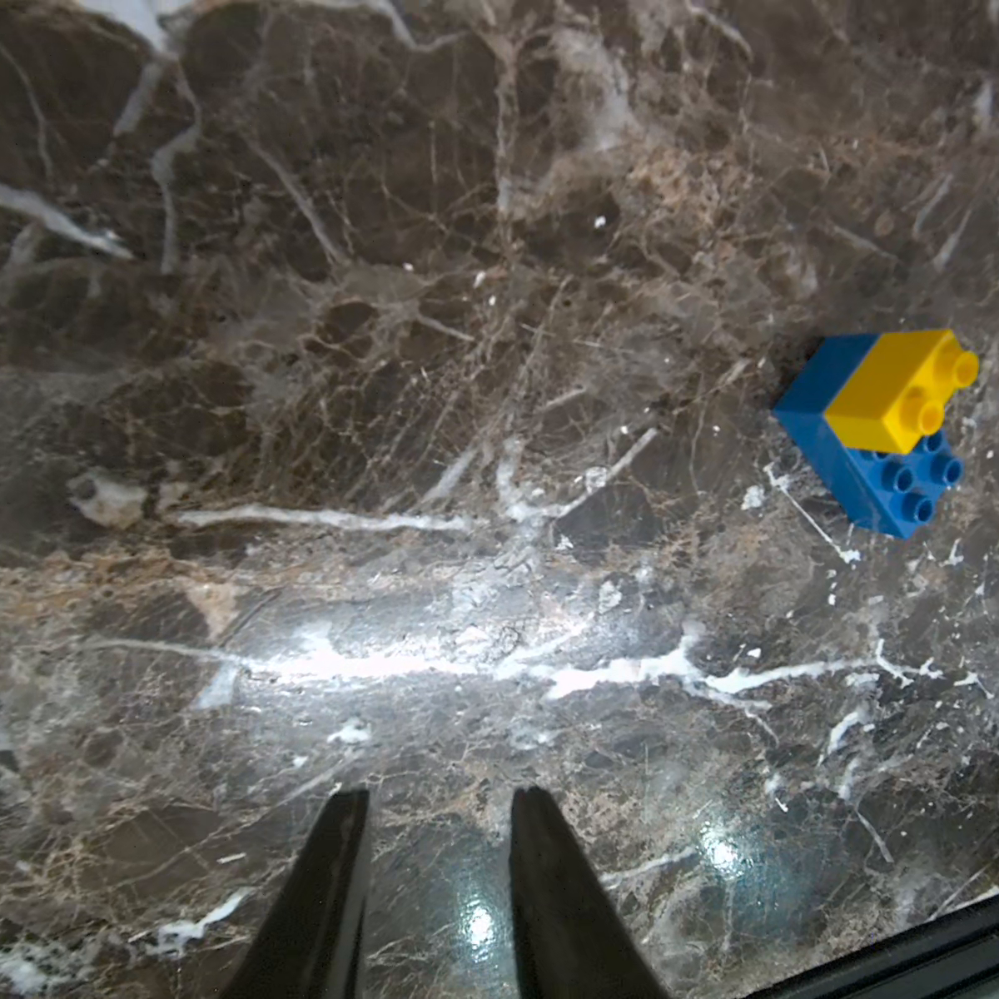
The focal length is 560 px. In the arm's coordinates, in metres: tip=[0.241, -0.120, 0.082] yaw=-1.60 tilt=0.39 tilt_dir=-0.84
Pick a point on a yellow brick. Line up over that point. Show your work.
Yellow brick: at (887, 410)
Going straight down, the gripper lands at: (364, 630)
Gap right in the image ≈ 0.144 m
Gap up in the image ≈ 0.059 m
Image right, in the arm's axes = (cos(yaw), sin(yaw)) = (cos(-1.60), sin(-1.60)) = (-0.029, -1.000)
Image up, in the arm's axes = (-sin(yaw), cos(yaw)) = (1.000, -0.029)
Move = gap right × image right + gap up × image up = 0.144 × (-0.029, -1.000) + 0.059 × (1.000, -0.029) = (0.055, -0.146) m
Target = tip + move = (0.241, -0.120) + (0.055, -0.146) = (0.296, -0.266) m
Length of the move = √(0.055² + (-0.146)²) = 0.156 m
Lined up already (within 0.02 m)? 0.156 ≥ 0.02, so no
